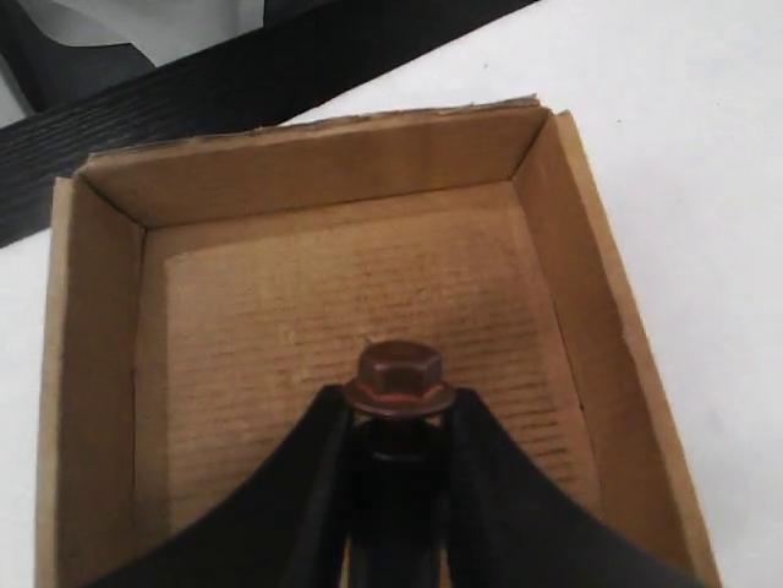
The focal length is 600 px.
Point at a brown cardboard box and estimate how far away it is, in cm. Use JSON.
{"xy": [229, 268], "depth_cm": 21.2}
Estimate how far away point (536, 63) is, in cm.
24.5
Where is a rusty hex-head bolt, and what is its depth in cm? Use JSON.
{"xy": [398, 385], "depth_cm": 10.4}
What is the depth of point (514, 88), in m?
0.241
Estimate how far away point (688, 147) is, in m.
0.230
